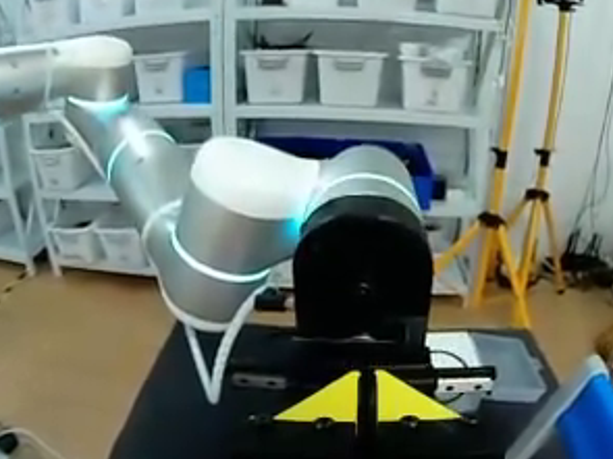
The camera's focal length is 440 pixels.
Depth estimate for the point at (96, 302), please. [m] No need to be exact. 2.1
Who's closer to the camera, the point at (98, 221) or the point at (169, 88)? point at (169, 88)
What's the camera's distance to the point at (587, 235)? [m] No need to be exact. 2.3
